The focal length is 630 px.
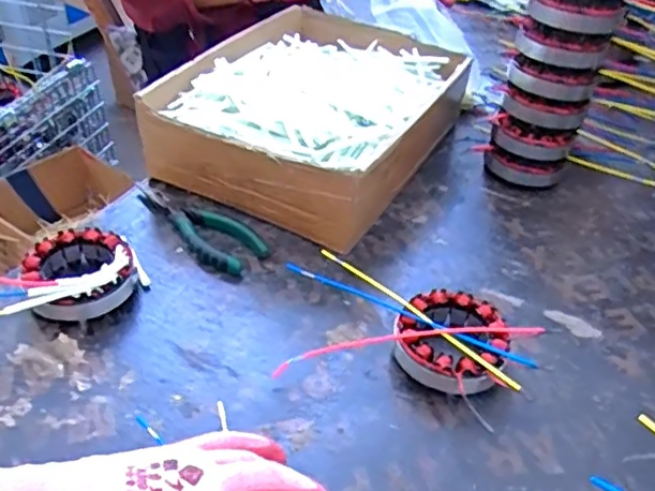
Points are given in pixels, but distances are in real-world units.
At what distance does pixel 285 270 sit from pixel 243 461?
231 mm

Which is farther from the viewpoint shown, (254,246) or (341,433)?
(254,246)

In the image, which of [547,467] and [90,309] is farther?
[90,309]

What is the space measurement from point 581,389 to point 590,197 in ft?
0.87

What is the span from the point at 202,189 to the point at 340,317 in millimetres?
205

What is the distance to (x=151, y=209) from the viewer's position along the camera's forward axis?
1.975 feet

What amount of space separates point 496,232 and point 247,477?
384mm

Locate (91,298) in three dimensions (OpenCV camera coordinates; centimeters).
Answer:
(-18.0, 4.0, 48.4)

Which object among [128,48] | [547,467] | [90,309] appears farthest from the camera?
[128,48]

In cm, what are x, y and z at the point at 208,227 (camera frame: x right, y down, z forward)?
(-11.0, -1.6, 58.5)

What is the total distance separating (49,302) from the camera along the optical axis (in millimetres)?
467

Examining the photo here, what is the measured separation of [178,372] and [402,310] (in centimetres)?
17.6

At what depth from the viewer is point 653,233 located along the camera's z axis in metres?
0.65

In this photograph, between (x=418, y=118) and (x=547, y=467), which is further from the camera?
(x=418, y=118)

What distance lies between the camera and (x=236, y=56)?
0.69 metres

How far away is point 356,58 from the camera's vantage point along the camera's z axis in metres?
0.77

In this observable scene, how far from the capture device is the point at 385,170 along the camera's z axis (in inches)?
22.52

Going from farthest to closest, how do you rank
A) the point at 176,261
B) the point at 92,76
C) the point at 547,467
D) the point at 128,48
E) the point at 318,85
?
the point at 92,76 → the point at 128,48 → the point at 318,85 → the point at 176,261 → the point at 547,467

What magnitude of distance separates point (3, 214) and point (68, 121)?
10.67 inches

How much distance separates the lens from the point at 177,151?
0.61m

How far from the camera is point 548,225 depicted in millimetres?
641

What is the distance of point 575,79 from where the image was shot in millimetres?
610

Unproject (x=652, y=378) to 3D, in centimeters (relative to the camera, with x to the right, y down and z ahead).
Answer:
(25.2, 10.4, 49.3)
